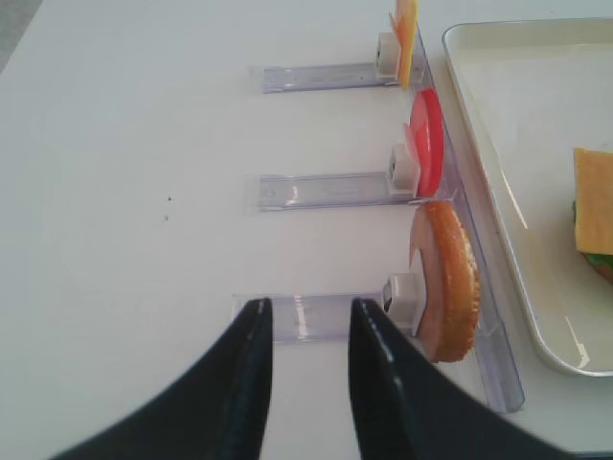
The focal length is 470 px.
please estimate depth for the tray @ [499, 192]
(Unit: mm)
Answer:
Roughly 392mm
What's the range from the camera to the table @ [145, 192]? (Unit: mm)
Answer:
Roughly 408mm
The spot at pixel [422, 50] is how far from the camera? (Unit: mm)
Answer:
Roughly 505mm
